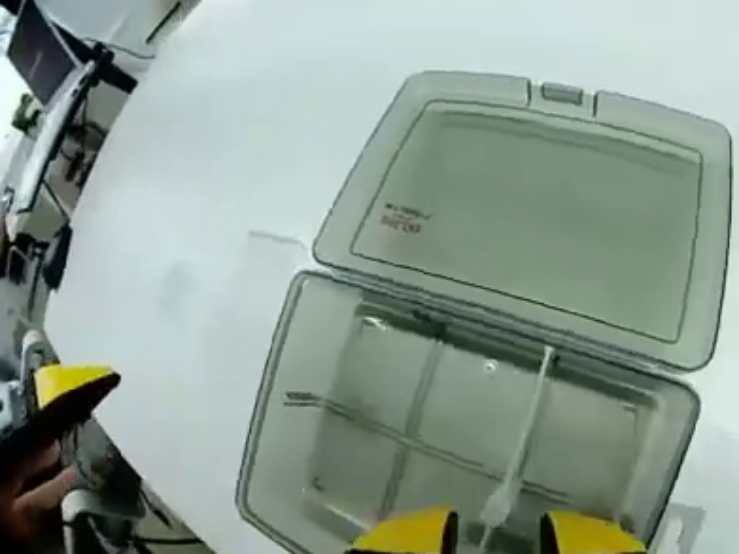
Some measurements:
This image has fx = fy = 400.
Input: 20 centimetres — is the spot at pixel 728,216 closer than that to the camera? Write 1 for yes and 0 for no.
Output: 1
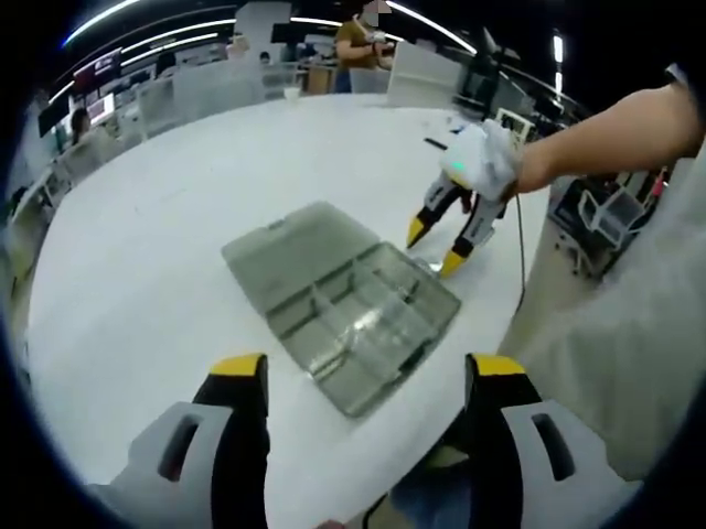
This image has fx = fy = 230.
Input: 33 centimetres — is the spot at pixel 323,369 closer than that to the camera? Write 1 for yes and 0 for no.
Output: 1
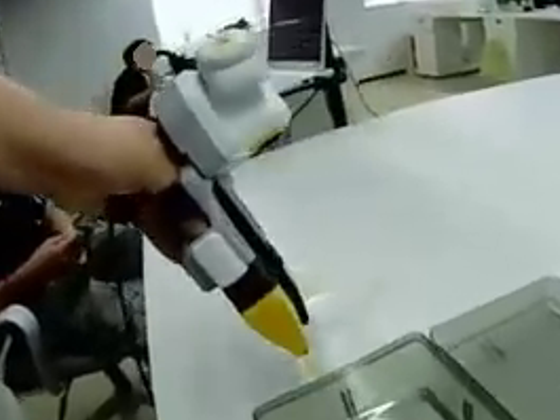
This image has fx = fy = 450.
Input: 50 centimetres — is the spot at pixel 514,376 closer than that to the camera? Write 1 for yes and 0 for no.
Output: 1
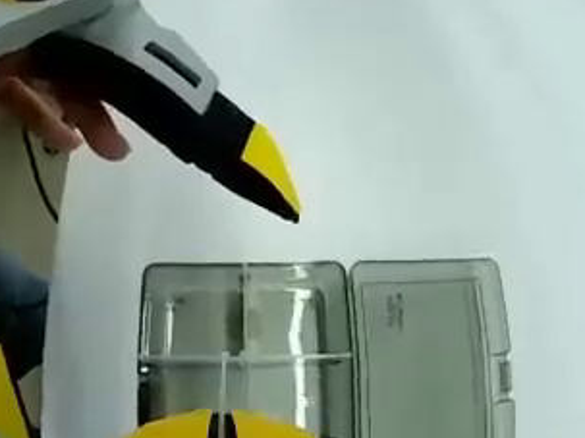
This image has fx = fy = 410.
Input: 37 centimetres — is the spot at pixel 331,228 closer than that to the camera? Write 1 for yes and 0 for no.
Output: 1
